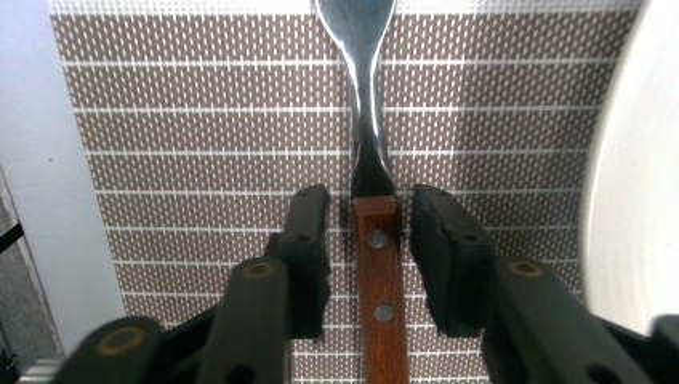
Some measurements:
distance camera the fork located at (369, 151)
No need to be exact. Tell me briefly.

About 107 millimeters.

If I'm looking through this camera, how far away is pixel (300, 90)? No need to be exact. Tell me briefly.

Roughly 103 millimeters.

how far is it pixel (300, 90) to the fork located at (369, 151)
No need to be exact. Tell me briefly.

Best guess: 27 millimeters.

